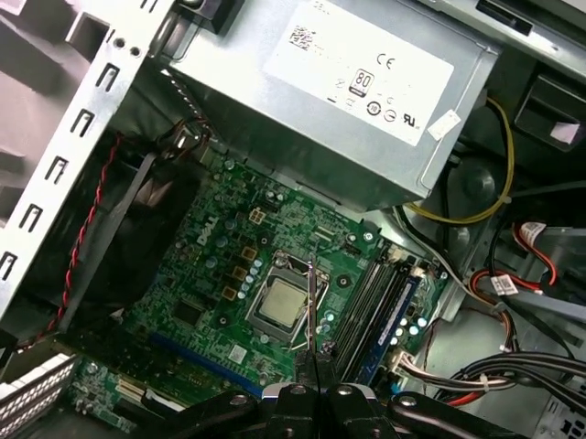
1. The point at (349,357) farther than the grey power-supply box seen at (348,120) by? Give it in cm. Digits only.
13.3
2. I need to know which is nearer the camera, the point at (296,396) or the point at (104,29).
point at (296,396)
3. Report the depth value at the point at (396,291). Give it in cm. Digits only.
29.5
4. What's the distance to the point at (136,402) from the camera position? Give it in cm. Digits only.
29.8
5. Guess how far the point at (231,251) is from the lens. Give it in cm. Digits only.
30.5
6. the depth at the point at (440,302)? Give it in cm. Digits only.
31.8
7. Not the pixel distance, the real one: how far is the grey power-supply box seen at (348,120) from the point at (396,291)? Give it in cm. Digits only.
17.5
